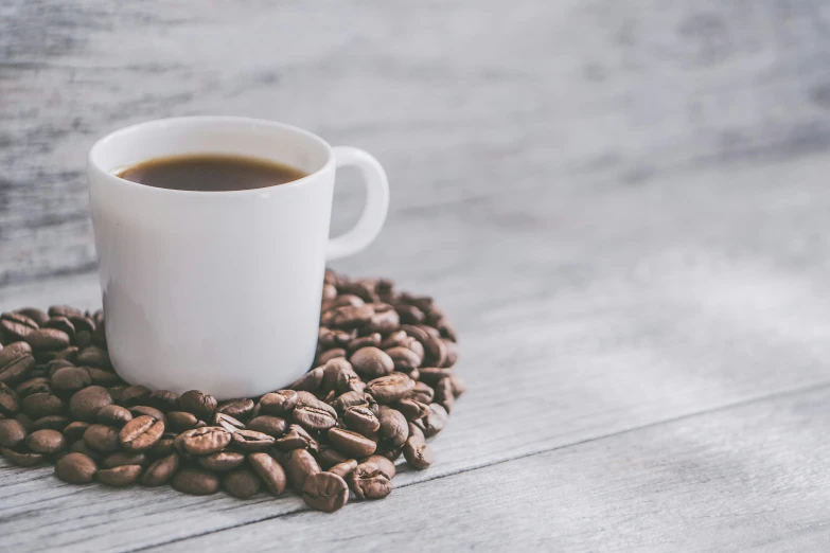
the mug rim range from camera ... 340 mm
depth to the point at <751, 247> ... 453 mm
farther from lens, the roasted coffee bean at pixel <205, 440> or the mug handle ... The mug handle
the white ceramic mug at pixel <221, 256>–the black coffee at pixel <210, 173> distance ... 36 mm
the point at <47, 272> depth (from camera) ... 404 mm
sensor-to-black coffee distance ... 333 mm
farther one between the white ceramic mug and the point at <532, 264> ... The point at <532, 264>
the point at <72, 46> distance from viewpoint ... 383 mm
